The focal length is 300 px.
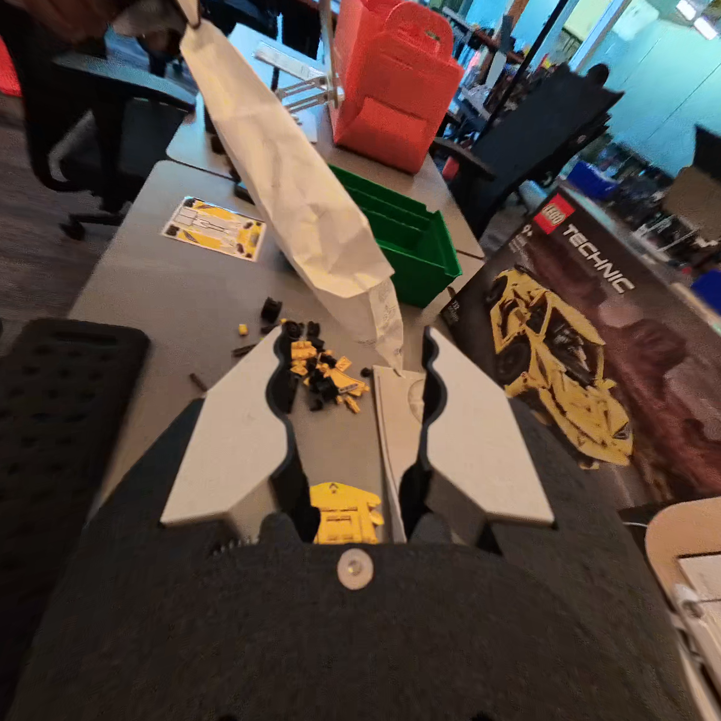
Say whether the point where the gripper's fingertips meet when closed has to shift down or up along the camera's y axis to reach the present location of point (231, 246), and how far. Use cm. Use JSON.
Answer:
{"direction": "up", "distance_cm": 16.7}

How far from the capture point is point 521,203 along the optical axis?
364.8cm

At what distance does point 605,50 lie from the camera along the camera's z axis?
396.9cm

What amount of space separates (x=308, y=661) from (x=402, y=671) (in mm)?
12

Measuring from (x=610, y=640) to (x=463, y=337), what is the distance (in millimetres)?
528

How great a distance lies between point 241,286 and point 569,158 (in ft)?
11.885

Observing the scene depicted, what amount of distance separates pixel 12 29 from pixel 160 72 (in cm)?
53.8

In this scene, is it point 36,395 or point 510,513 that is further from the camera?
point 36,395

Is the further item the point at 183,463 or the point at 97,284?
the point at 97,284

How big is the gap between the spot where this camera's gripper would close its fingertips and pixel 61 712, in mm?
134

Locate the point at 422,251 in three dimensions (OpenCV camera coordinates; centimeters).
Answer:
(13.3, -23.6, 65.1)

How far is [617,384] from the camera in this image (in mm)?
352

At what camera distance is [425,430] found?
0.267 ft

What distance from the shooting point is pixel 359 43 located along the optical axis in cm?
70.5

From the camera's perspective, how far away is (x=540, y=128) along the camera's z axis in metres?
1.053

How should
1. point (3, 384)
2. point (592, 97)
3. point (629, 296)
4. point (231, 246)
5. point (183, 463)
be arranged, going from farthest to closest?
1. point (592, 97)
2. point (231, 246)
3. point (629, 296)
4. point (3, 384)
5. point (183, 463)

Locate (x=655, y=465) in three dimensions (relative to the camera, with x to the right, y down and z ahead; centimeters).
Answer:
(31.4, 11.1, 32.2)

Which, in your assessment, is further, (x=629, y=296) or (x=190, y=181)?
(x=190, y=181)

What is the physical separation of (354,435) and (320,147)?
816 millimetres

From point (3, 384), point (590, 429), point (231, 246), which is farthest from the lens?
point (231, 246)

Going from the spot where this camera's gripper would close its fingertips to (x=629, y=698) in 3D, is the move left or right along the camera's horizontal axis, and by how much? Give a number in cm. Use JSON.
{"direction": "right", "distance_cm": 3.4}

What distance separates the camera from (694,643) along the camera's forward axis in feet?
0.817

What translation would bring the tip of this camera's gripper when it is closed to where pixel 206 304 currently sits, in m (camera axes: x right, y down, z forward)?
(-0.204, -0.060, 0.251)

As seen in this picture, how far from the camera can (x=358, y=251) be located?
171 millimetres

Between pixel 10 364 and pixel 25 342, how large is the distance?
0.078 feet

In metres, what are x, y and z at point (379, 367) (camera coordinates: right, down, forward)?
(0.028, 0.010, 0.451)

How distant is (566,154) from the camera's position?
110.31 inches
